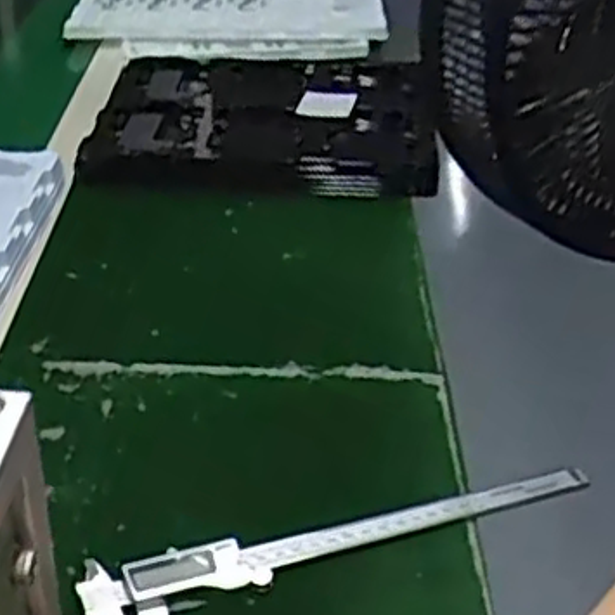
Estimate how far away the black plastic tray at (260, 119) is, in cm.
98.1
